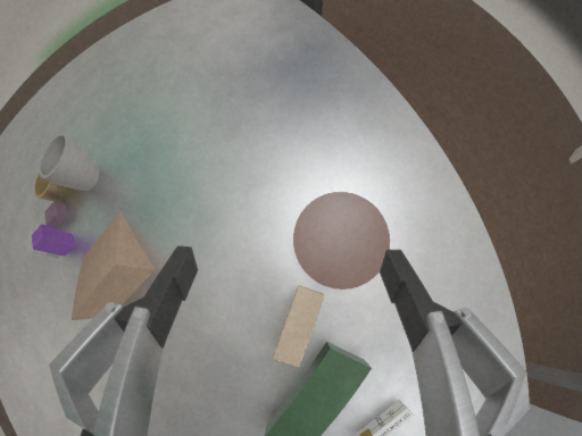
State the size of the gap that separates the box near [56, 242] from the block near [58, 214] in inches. 1.4
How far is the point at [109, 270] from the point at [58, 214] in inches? 8.1
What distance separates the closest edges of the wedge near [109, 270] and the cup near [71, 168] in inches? 3.0
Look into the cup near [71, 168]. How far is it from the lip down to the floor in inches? 3.0
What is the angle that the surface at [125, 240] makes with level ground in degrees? 90
